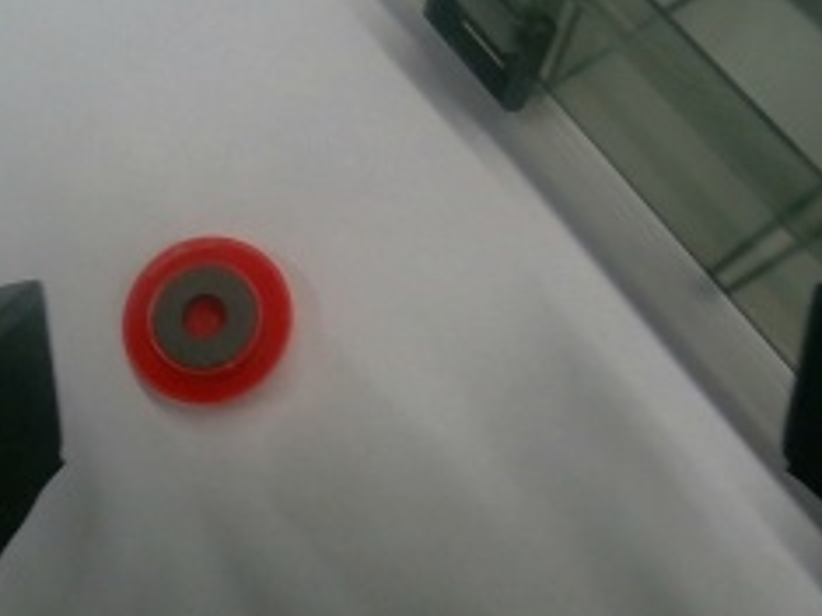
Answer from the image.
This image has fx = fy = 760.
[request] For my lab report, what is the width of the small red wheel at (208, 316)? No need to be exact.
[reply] Somewhere near 3cm.
